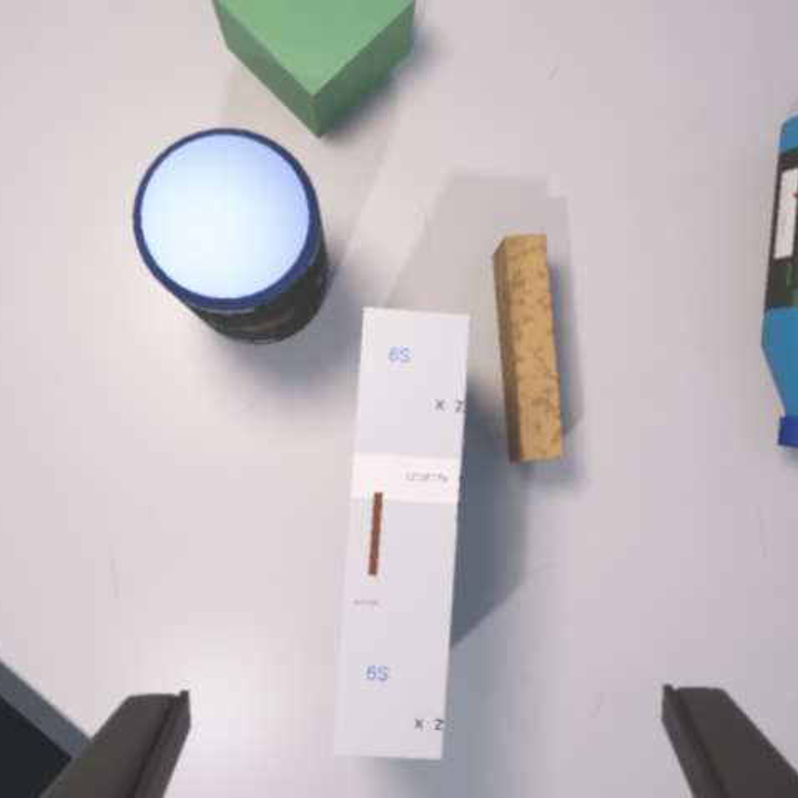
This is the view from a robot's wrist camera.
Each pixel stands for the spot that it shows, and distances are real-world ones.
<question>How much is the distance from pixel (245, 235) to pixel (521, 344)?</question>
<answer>137 mm</answer>
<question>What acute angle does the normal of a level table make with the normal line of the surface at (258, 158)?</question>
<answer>0 degrees</answer>
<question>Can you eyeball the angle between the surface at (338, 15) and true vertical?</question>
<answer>90 degrees</answer>
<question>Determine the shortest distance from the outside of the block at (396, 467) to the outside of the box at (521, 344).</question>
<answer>27 mm</answer>
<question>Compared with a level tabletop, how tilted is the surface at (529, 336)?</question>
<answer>0 degrees</answer>
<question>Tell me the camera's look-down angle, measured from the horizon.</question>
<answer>86 degrees</answer>
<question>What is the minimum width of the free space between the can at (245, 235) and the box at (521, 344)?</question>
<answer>77 mm</answer>
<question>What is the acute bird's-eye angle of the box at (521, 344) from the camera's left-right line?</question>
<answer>86 degrees</answer>
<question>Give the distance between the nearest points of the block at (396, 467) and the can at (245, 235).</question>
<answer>26 mm</answer>
